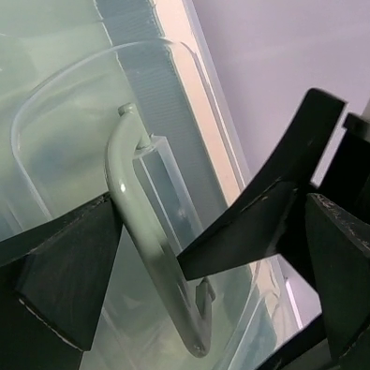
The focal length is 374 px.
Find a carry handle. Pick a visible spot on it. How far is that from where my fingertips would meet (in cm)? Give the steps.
Where the fingertips would meet: at (219, 197), depth ~ 14.9 cm
Carry handle: at (146, 241), depth ~ 14.1 cm
Forward = object depth - fingertip depth = 14.1 - 14.9 = -0.8 cm
Right of the fingertips ~ -2.8 cm
Down from the fingertips ~ 1.6 cm
Total distance = sqrt(forward**2 + right**2 + down**2) = sqrt((-0.8)**2 + (-2.8)**2 + 1.6**2) = 3.3 cm
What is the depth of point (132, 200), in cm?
13.8
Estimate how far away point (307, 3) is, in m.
0.585
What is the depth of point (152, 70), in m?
0.241
